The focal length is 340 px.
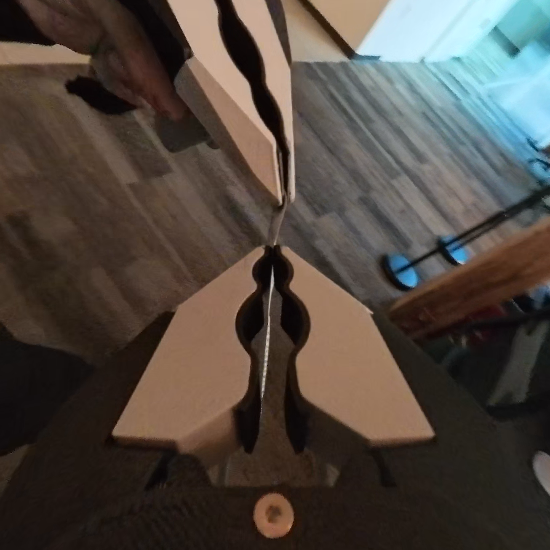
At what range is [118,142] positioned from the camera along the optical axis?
149.7 cm

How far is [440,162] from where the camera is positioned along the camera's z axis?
9.994 ft

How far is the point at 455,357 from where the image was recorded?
1.135 metres

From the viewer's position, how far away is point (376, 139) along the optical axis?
105.06 inches

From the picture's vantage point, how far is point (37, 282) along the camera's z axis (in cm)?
108.6

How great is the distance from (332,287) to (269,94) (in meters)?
0.098

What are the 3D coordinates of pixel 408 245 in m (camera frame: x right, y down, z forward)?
(0.852, -0.186, 2.179)

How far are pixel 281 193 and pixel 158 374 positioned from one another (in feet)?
0.337

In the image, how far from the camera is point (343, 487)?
5.4cm

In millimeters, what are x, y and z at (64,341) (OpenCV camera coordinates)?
(-652, 205, 1042)

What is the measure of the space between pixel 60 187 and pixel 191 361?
147.1 centimetres

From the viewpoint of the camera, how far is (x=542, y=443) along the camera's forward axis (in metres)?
0.979

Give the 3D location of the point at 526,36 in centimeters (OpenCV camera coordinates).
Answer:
(337.0, -320.0, 461.8)

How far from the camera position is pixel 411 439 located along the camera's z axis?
6.4 centimetres

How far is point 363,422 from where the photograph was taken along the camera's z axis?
66mm

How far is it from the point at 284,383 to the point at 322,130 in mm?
1786
